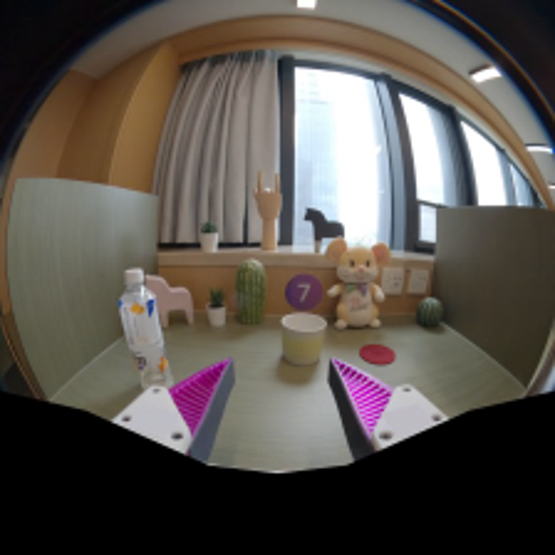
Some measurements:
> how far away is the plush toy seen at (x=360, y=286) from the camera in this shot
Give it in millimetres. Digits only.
579
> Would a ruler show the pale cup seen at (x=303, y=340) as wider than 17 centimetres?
No
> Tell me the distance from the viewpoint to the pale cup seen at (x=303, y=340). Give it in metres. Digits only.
0.402
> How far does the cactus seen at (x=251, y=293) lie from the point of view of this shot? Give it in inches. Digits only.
23.1
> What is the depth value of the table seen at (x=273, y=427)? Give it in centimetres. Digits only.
25.8
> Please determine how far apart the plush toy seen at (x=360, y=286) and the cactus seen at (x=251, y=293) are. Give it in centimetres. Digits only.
30.4
